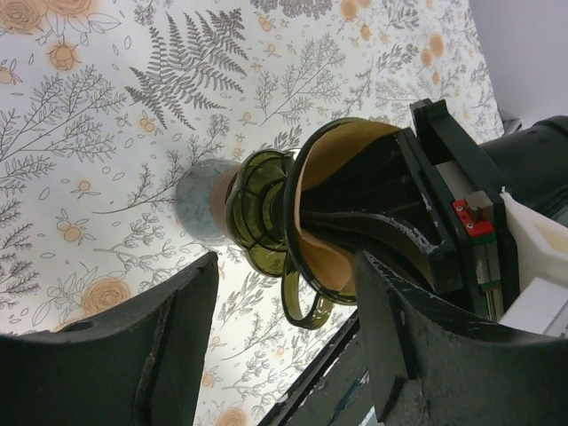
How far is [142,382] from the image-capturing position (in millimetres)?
72

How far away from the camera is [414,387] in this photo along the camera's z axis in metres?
0.078

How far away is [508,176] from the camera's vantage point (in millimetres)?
136

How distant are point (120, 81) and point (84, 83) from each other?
1.14 inches

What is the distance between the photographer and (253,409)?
1.322 feet

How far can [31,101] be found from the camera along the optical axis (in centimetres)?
27.5

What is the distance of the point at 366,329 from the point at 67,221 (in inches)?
10.81

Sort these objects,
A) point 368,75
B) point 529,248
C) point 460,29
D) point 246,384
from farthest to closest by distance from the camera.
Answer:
point 460,29 > point 368,75 > point 246,384 > point 529,248

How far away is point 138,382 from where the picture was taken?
71mm

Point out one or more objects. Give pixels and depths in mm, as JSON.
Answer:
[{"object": "dripper", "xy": [259, 213], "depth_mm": 219}, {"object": "brown paper coffee filter", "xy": [330, 258], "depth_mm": 185}]

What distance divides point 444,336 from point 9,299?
1.076ft

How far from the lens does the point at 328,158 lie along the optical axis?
201 millimetres

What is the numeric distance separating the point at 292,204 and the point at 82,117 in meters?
0.232

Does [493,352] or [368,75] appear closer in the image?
[493,352]

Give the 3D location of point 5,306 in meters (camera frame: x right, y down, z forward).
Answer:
(-0.223, 0.073, 0.270)

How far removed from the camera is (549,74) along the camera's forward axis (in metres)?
0.676

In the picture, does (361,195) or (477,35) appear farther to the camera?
(477,35)

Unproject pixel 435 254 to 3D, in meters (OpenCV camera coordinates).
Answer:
(0.050, 0.014, 0.118)
